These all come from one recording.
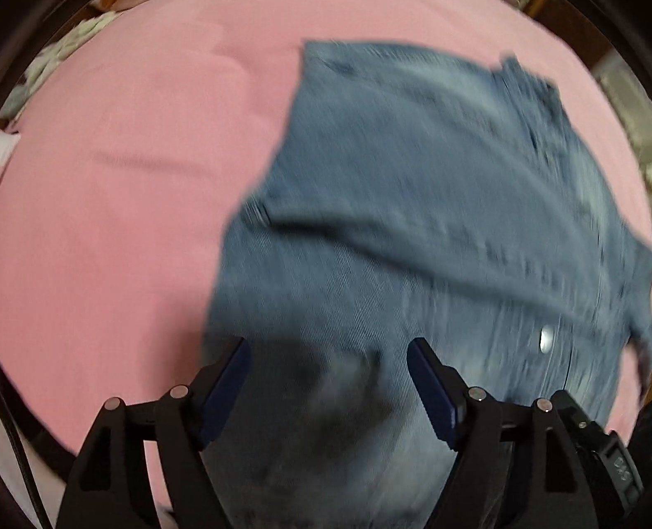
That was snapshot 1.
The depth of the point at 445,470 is 14 cm.
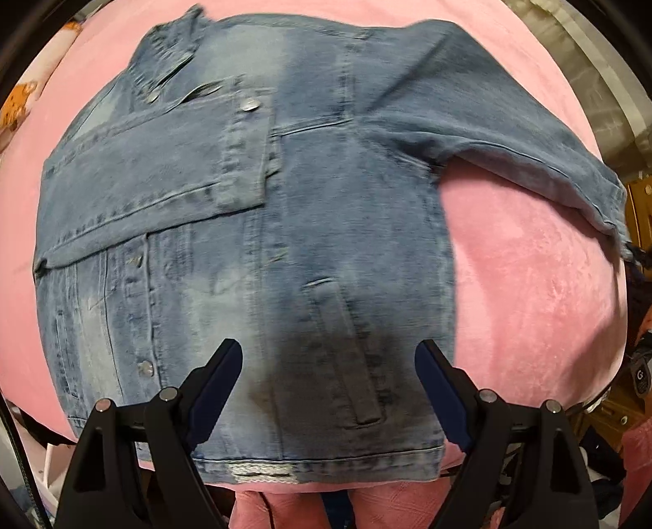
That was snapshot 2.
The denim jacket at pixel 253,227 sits 20 cm from the camera.
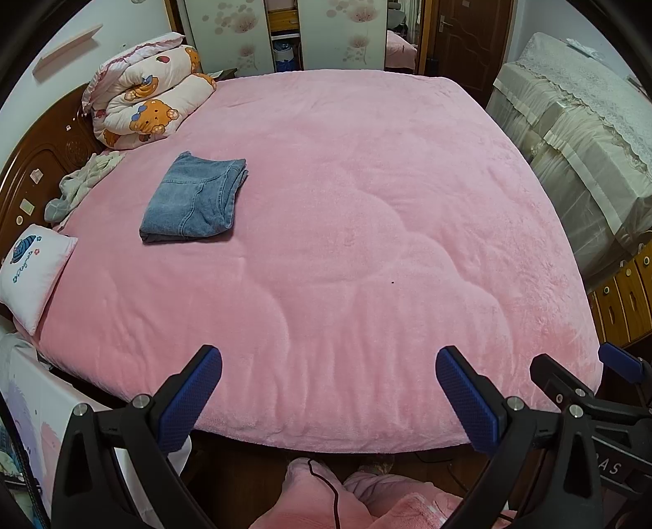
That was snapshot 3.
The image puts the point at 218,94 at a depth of 115 cm.
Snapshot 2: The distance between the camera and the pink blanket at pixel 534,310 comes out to 19 cm.
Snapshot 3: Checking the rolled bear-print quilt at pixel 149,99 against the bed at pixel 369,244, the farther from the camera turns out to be the rolled bear-print quilt.
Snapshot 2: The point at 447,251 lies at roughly 19 cm from the camera.
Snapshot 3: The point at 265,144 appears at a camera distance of 77 cm.
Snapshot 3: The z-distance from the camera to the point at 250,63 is 167 cm.
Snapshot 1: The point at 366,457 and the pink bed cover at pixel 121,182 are 29 cm apart.
